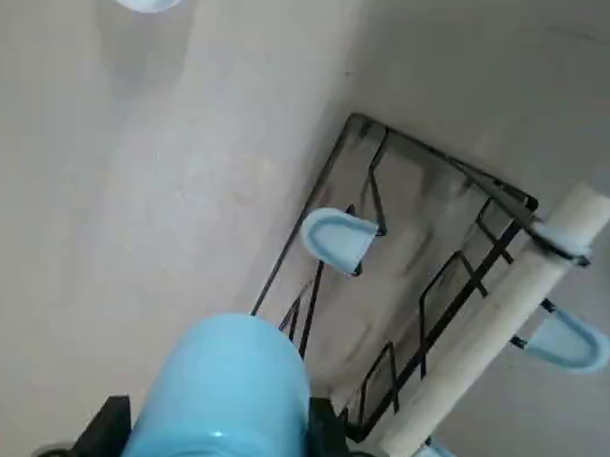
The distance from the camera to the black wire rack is 30.5 cm.
